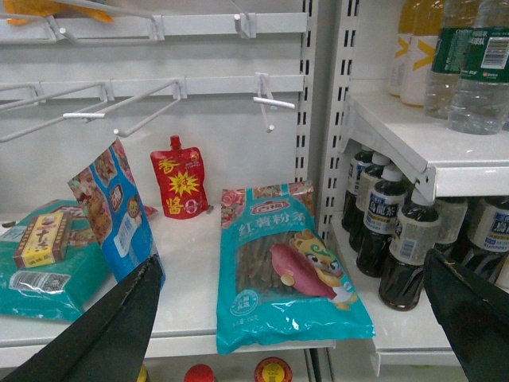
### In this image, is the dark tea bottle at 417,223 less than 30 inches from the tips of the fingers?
Yep.

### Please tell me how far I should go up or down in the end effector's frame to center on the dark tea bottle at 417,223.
7.4 inches down.

